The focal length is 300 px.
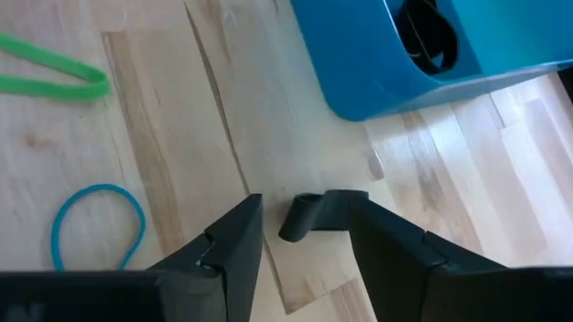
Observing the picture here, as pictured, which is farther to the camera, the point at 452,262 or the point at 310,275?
the point at 310,275

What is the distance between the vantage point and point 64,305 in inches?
1.37

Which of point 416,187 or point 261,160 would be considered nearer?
point 261,160

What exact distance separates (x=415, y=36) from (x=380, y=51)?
0.084 metres

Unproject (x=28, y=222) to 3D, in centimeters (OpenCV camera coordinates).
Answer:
(-9.7, 2.3, 11.1)

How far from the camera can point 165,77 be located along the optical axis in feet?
0.478

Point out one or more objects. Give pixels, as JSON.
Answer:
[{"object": "small dark band", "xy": [312, 214]}]

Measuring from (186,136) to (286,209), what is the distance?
61 mm

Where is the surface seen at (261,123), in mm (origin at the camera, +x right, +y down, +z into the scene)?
(-14, -20, 160)

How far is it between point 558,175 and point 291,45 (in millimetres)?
266

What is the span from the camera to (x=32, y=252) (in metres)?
0.109

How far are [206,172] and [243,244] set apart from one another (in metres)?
0.079

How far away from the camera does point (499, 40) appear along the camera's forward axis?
0.241 meters

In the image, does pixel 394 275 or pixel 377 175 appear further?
pixel 377 175

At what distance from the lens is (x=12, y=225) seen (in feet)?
0.358

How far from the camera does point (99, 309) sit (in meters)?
0.035

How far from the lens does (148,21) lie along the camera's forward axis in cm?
14.9

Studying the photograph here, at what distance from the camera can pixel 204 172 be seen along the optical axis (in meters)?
0.142
